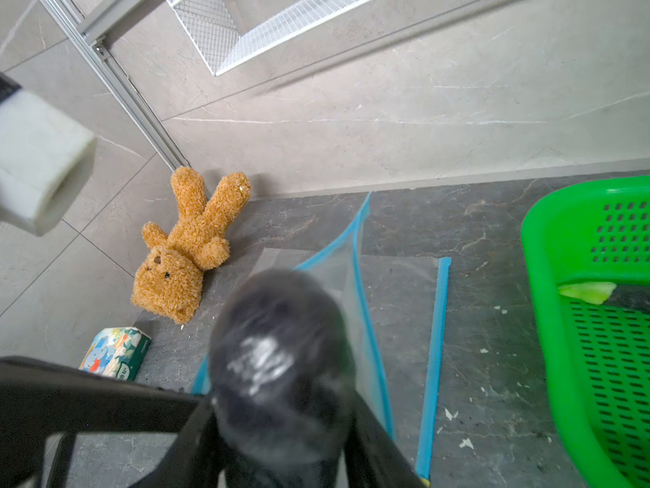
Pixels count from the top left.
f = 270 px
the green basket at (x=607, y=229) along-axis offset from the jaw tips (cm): 18.6
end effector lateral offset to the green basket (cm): right by 31.4
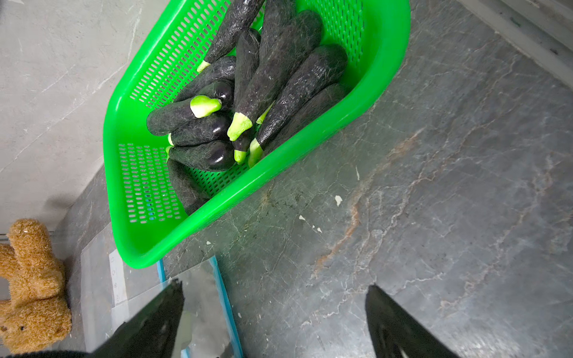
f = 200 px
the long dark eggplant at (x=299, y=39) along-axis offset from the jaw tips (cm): 19.3
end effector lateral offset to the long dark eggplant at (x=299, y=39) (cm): right by 2.3
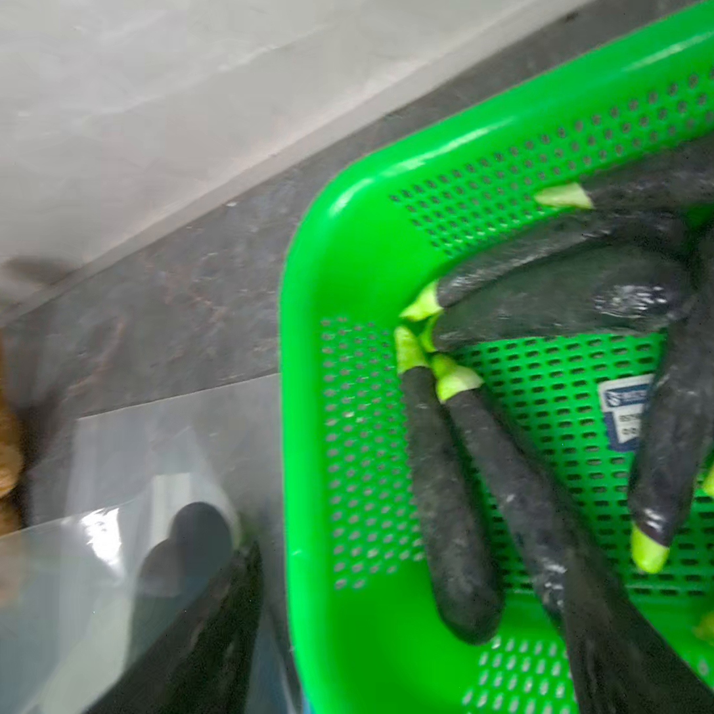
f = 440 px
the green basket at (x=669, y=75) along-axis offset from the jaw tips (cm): 13.5
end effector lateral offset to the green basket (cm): right by 9.9
